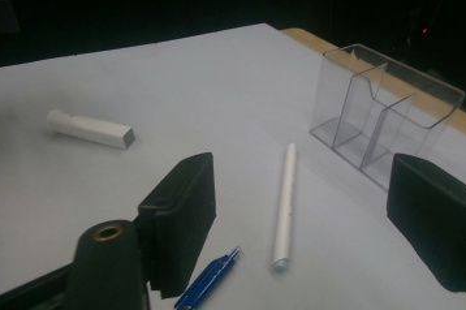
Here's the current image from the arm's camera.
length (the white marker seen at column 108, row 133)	94 mm
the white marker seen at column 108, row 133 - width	24 mm
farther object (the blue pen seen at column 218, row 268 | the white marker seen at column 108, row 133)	The white marker
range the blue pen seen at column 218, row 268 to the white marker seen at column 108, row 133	191 mm
